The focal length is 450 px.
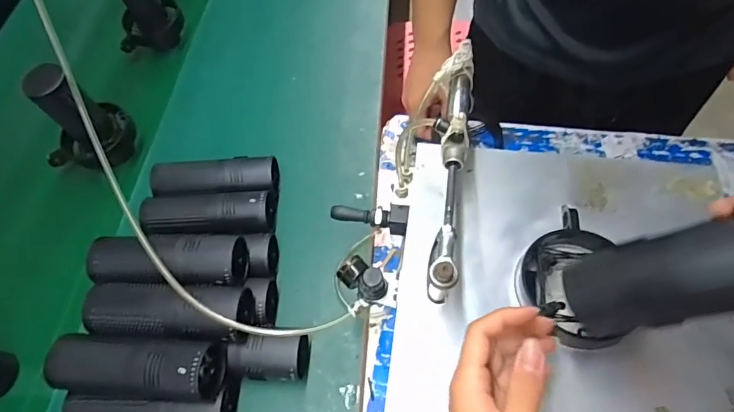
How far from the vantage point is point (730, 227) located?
0.249 metres

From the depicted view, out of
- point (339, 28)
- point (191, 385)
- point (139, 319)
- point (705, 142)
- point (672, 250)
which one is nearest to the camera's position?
point (672, 250)

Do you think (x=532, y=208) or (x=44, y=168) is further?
(x=44, y=168)

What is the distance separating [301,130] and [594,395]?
0.520 meters

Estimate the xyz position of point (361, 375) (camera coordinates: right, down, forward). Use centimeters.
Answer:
(-0.6, 19.3, 51.6)

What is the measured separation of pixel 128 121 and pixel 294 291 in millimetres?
361

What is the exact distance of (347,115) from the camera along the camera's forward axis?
70.8 cm

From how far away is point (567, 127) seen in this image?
0.674m

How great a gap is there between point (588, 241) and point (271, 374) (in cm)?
33.9

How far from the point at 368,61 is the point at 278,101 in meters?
0.165

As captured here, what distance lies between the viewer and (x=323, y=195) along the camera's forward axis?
2.113 feet

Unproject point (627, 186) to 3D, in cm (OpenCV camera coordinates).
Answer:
(25.8, -1.9, 44.8)

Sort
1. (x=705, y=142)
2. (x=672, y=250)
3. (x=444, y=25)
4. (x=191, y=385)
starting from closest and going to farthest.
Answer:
(x=672, y=250), (x=191, y=385), (x=444, y=25), (x=705, y=142)

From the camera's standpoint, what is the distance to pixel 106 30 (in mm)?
895

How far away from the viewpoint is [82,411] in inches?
17.97

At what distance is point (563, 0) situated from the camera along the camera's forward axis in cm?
55.5

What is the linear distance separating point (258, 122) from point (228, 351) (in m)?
0.365

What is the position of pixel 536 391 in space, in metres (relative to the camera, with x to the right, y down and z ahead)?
(0.104, 0.114, 0.280)

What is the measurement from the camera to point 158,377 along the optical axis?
0.422m

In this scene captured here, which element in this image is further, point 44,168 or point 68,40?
point 68,40

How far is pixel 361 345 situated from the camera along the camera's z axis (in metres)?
0.534

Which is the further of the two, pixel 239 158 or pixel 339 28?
pixel 339 28

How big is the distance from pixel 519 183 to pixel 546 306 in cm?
13.0
